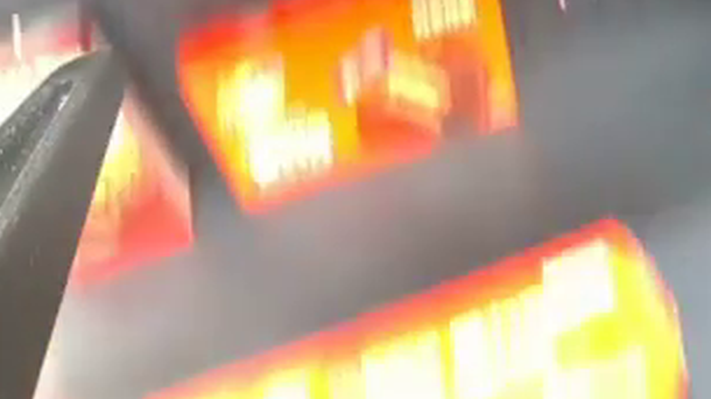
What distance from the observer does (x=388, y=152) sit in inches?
18.25

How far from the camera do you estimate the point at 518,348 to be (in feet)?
0.806

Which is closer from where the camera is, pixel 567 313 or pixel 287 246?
pixel 567 313

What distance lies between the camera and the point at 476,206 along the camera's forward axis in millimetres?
421

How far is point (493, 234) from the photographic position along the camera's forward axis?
0.406 meters

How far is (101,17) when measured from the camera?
1.369 ft

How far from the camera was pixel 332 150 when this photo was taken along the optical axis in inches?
18.32

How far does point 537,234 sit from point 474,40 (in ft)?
0.378

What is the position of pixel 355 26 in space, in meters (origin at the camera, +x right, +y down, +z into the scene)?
(0.001, -0.094, 0.409)

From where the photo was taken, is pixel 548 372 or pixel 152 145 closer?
pixel 548 372

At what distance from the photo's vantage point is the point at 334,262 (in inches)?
16.59

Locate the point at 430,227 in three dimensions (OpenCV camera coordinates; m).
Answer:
(0.041, 0.014, 0.420)

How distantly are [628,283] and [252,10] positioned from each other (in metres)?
0.267

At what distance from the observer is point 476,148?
44.7 centimetres

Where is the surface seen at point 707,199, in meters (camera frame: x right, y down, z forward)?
(0.179, 0.000, 0.387)

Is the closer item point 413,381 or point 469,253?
point 413,381

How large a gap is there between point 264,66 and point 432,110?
10.7cm

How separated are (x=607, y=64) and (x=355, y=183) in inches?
6.76

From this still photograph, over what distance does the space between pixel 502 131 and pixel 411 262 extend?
0.102 metres

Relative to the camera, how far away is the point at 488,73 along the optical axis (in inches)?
17.55

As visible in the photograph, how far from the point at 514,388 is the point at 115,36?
0.990 feet
